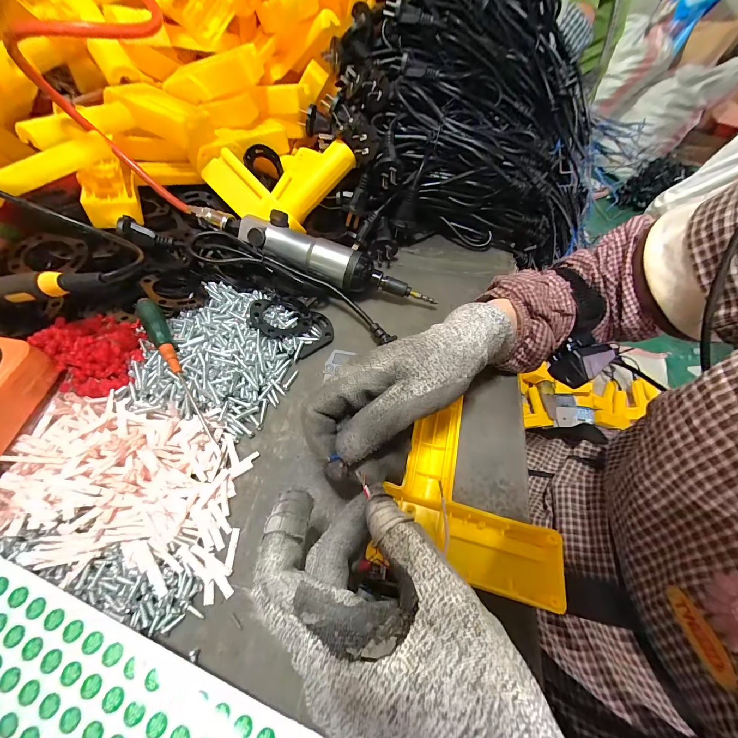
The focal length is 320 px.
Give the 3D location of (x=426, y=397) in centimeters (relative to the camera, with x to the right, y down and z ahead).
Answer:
(3.5, 1.7, 19.3)

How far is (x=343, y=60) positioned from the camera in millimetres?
383

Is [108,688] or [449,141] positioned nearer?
[108,688]

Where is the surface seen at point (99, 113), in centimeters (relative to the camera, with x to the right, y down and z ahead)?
(-29.2, -27.8, 34.5)

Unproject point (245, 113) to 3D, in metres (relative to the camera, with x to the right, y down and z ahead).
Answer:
(-0.142, -0.293, 0.365)

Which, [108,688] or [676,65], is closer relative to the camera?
[108,688]

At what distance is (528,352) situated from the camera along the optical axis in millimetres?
275

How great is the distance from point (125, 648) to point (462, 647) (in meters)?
0.18

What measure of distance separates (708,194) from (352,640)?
65.14 inches

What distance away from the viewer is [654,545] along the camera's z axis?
0.23m

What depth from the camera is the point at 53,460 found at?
0.21 meters

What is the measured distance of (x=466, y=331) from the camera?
0.22 meters

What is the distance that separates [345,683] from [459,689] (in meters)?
0.04

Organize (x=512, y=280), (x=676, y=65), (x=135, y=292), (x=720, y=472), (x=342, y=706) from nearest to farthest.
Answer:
(x=342, y=706) < (x=720, y=472) < (x=512, y=280) < (x=135, y=292) < (x=676, y=65)

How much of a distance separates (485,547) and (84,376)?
322 millimetres

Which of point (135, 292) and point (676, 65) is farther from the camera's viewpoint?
point (676, 65)

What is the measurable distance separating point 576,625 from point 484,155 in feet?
1.61

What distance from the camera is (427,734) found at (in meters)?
0.10

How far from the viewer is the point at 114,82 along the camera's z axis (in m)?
0.34

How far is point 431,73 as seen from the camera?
36.9 cm

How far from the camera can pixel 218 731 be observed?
159 mm

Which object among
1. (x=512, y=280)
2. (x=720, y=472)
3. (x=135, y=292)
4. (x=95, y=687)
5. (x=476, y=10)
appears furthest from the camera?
(x=476, y=10)

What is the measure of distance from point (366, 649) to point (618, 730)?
0.35m
